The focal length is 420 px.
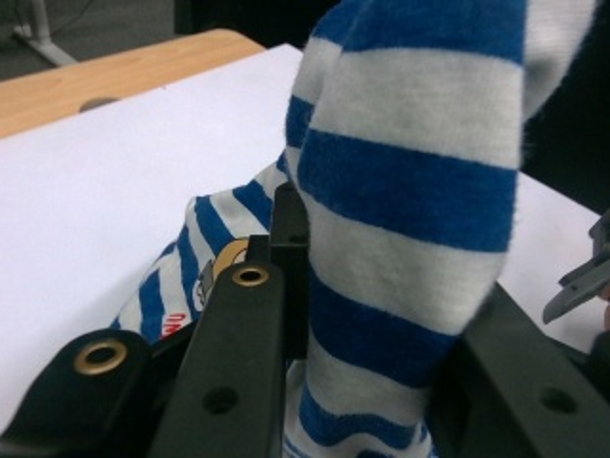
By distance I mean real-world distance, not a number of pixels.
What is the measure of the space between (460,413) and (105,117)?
349 mm

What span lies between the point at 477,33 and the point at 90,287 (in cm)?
23.6

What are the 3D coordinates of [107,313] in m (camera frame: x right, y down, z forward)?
(-0.106, 0.046, 0.221)

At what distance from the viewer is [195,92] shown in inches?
15.41

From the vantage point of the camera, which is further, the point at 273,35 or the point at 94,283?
the point at 273,35

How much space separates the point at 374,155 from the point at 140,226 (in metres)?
0.241

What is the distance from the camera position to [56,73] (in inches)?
15.33

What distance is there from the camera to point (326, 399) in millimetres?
77

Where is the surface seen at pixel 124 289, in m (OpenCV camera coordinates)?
(-0.102, 0.034, 0.233)

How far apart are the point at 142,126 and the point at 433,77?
32.9 centimetres

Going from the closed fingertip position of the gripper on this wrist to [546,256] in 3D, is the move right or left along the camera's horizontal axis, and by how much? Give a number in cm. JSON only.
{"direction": "right", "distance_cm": 19.4}

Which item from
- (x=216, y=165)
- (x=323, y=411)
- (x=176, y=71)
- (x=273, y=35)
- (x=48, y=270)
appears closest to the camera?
(x=323, y=411)

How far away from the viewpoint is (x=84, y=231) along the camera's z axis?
0.253 metres

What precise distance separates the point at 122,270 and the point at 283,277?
195mm

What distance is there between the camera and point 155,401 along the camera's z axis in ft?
0.205

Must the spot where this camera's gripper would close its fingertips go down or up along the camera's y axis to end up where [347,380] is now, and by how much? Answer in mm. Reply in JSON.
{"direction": "down", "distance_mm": 25}

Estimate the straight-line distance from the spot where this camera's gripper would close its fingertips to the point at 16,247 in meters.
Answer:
0.214

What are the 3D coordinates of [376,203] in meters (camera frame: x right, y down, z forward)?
(0.010, -0.004, 0.058)

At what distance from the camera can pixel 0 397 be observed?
18.2 cm

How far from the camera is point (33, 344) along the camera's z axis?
20.1 cm

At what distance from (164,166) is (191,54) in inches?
9.20

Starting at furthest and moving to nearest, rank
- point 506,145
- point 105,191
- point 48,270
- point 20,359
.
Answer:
1. point 105,191
2. point 48,270
3. point 20,359
4. point 506,145

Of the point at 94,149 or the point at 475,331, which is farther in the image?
the point at 94,149

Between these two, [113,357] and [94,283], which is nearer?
[113,357]

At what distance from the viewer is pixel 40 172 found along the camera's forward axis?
277 millimetres

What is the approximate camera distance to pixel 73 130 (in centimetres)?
31.3

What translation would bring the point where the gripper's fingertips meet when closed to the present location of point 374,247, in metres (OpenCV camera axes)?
(0.001, 0.001, -0.051)
